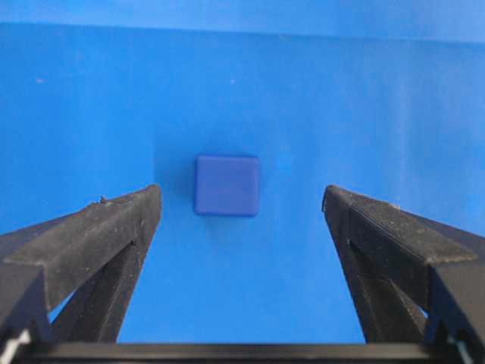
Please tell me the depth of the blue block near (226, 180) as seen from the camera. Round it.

0.30 meters

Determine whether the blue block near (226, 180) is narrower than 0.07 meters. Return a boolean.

true

